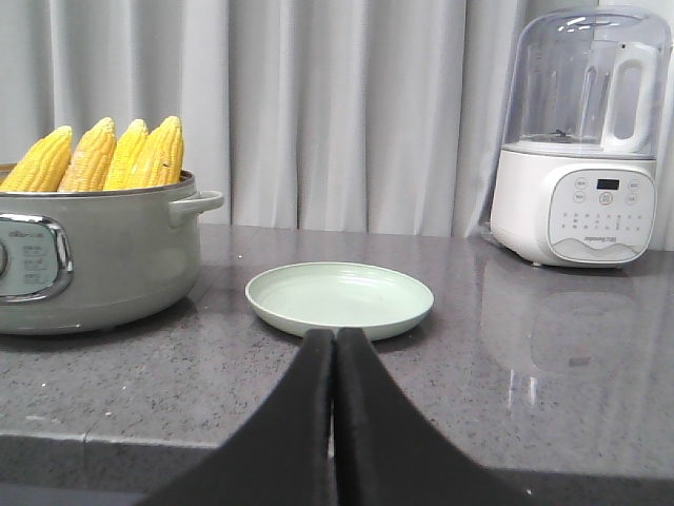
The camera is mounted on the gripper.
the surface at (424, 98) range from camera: 35.3 inches
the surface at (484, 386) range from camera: 16.8 inches
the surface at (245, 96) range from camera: 35.9 inches
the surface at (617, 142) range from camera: 29.3 inches
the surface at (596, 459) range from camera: 13.5 inches
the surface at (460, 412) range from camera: 15.3 inches
